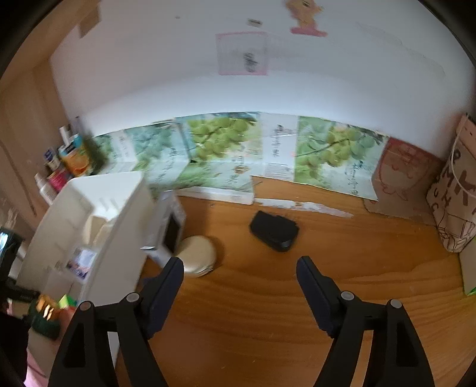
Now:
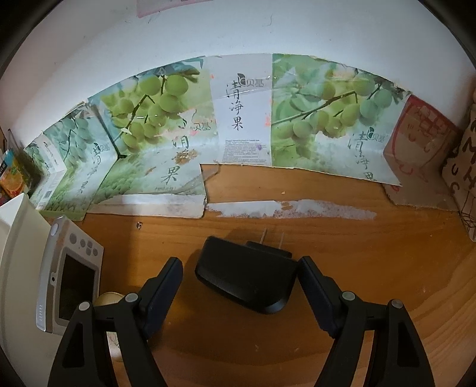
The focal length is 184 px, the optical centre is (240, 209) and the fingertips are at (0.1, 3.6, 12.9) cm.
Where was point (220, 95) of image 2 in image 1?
[266, 135]
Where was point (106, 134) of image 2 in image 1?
[183, 144]
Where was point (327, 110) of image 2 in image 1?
[330, 150]
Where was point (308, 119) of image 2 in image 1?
[318, 154]
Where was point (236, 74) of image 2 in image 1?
[277, 125]
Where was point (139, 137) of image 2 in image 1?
[209, 151]
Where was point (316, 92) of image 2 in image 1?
[323, 138]
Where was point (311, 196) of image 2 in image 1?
[313, 201]
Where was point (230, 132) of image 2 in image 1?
[270, 158]
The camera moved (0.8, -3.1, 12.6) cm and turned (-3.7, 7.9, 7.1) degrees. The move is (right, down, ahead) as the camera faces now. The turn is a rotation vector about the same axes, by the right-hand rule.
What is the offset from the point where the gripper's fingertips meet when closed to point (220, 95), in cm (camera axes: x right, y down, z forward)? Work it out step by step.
Match in image 1: (266, 135)
Lens distortion: too large to triangulate
Depth ≈ 15.5 cm
Right of the camera ≈ -2.1 cm
Down from the camera ≈ -11.2 cm
Offset = (right, down, depth) − fingertips = (-2.1, -11.2, 15.5) − (0.1, 3.6, 12.9) = (-2.2, -14.8, 2.6) cm
Between the fingers? no
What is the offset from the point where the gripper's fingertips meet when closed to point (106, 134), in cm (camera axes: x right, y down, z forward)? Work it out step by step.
Match in image 1: (183, 144)
Lens distortion: too large to triangulate
Depth ≈ 18.3 cm
Right of the camera ≈ -18.1 cm
Down from the camera ≈ -10.1 cm
Offset = (right, down, depth) − fingertips = (-18.1, -10.1, 18.3) − (0.1, 3.6, 12.9) = (-18.2, -13.7, 5.4) cm
Between the fingers? no
